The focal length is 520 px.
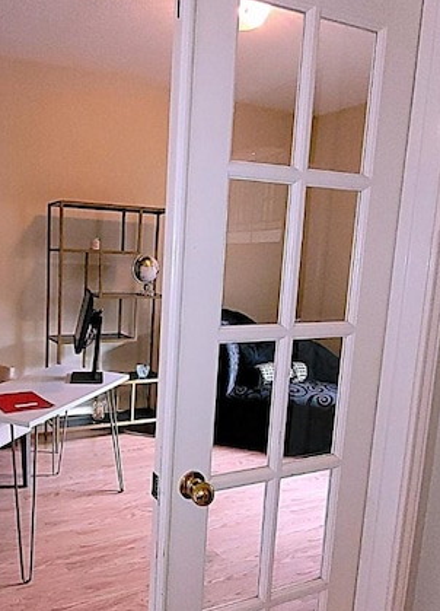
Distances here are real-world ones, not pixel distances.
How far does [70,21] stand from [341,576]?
2712mm

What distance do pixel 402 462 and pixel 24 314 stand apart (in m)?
2.91

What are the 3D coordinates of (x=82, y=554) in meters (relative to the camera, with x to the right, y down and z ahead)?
(-0.66, 1.18, 2.32)

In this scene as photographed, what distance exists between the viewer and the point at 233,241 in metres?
1.12

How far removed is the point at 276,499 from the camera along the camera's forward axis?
4.03 feet

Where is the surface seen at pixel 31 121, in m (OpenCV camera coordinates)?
(-1.31, -1.24, 3.44)

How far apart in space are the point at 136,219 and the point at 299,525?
3.03 meters

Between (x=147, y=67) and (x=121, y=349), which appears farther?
(x=121, y=349)

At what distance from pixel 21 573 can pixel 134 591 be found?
50 cm

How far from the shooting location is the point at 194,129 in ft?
3.32

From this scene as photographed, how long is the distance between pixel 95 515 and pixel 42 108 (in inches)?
105

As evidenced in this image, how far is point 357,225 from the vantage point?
1298mm

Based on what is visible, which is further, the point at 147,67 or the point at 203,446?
the point at 147,67

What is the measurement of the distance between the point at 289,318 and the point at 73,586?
1.66m

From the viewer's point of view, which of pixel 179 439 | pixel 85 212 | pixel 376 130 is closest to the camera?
pixel 179 439

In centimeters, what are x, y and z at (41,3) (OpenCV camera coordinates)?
(-86, -142, 242)

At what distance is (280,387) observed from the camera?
1219 mm

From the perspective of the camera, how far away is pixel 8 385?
95.4 inches

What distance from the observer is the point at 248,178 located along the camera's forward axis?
111 cm

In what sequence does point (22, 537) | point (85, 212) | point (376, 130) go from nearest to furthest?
point (376, 130)
point (22, 537)
point (85, 212)

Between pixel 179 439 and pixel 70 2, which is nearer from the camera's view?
pixel 179 439

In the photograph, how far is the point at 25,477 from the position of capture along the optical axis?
2877 mm

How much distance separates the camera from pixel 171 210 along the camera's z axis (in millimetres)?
1034
